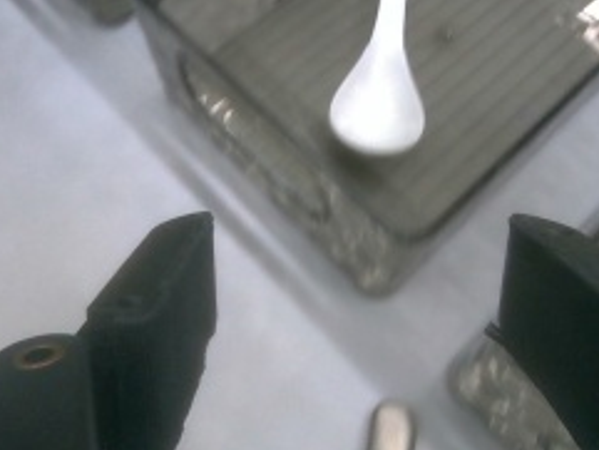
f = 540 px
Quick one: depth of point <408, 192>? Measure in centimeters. Depth: 24.6 cm.
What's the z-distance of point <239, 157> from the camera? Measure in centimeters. Maybe 23.6 cm.
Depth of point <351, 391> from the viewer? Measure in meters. That's 0.218 m.
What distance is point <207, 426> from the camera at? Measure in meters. Looks like 0.213 m.
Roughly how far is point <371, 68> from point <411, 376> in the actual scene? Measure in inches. I get 5.5 in.
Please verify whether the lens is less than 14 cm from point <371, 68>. no
